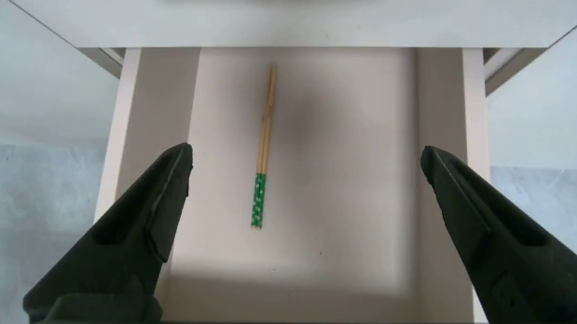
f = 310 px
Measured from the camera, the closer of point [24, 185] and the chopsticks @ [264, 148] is the chopsticks @ [264, 148].
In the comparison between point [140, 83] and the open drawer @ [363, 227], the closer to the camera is point [140, 83].
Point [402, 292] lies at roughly 36.5 centimetres from the camera.
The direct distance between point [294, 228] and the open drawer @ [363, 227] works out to 8.7 centimetres.
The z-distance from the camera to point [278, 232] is 39.4 centimetres.
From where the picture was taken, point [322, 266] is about 38.1 centimetres away.
